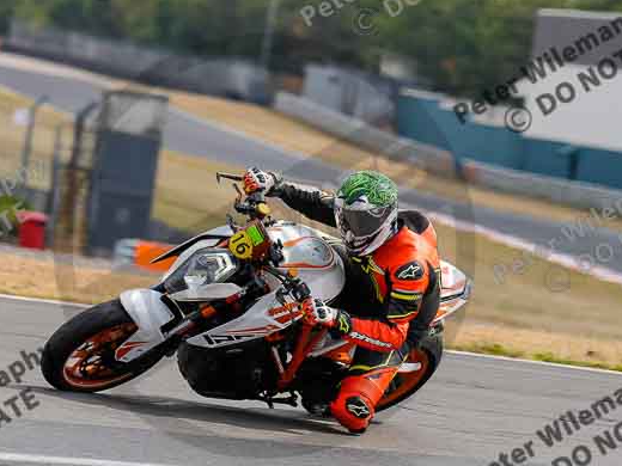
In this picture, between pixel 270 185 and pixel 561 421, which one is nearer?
pixel 270 185

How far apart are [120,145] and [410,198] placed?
4878 mm

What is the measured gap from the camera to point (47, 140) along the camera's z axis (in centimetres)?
3900

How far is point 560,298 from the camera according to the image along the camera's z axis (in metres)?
25.9

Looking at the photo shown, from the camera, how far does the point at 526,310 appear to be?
23840 mm

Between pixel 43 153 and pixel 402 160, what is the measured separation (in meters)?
24.8

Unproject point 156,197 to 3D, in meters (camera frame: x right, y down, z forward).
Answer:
(-3.44, -0.78, 28.46)

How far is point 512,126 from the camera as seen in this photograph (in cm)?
4738

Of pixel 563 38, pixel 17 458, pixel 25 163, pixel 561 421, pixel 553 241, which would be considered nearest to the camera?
pixel 17 458

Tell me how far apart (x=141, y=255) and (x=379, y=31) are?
58.9 metres

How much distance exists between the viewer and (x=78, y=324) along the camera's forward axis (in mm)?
7290

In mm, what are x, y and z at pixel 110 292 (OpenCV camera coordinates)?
(-2358, 697, 15077)

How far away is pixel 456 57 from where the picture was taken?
70.4 meters

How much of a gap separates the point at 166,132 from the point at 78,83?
11467 mm

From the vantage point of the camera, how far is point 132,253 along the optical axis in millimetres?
18495

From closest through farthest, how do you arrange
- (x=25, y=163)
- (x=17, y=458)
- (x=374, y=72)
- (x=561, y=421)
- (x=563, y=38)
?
1. (x=17, y=458)
2. (x=561, y=421)
3. (x=25, y=163)
4. (x=563, y=38)
5. (x=374, y=72)

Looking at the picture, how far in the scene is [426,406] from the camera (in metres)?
9.48

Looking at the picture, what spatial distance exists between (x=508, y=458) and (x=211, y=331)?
6.78ft

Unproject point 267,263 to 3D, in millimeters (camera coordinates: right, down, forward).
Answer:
(-253, 177, 7464)

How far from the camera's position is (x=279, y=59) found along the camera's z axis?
2888 inches

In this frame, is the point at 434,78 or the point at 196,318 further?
the point at 434,78

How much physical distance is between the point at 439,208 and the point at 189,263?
26.4 ft

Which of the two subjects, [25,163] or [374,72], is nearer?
[25,163]
